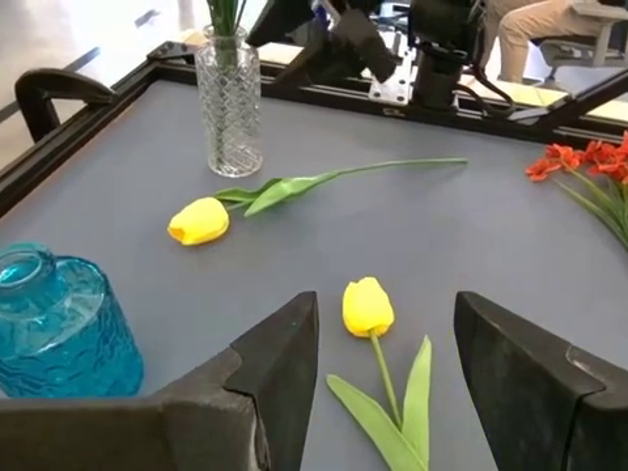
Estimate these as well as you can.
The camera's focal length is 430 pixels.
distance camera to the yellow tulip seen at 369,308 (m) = 0.289
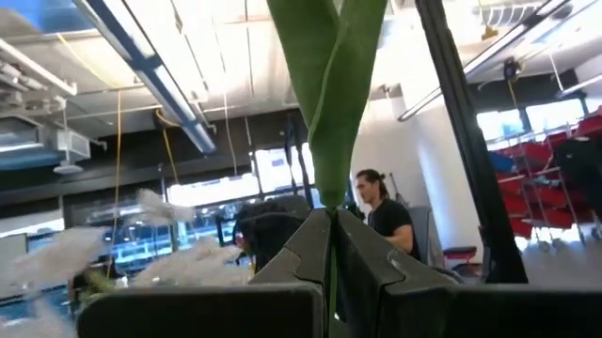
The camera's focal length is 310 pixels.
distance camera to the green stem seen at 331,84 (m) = 0.103
